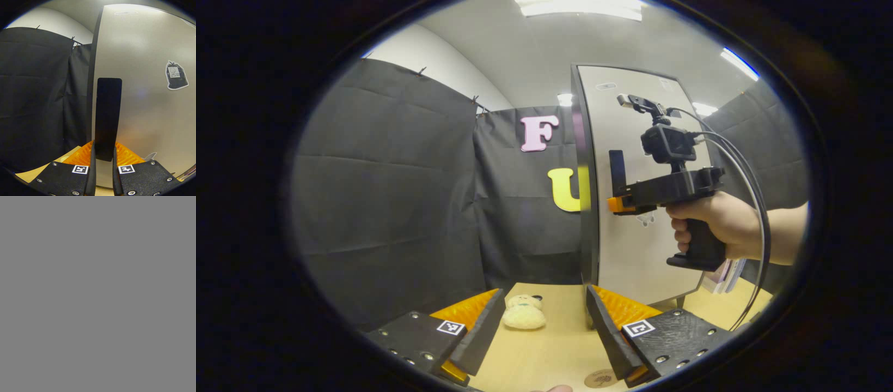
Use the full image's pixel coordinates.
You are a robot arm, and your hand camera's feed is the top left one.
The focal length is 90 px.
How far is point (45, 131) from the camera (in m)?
0.793
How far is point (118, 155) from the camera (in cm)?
9.5
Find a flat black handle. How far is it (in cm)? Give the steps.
Pixel: (107, 116)
Endpoints: (95, 119), (118, 120)
Apparent span = √((118 − 95)² + (120 − 119)²) = 23 px
Actual span ≈ 3.1 cm
Distance from the camera = focal length × actual span / apparent span = 90 × 3.1 / 23 = 12.1 cm
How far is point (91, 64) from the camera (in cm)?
15.1
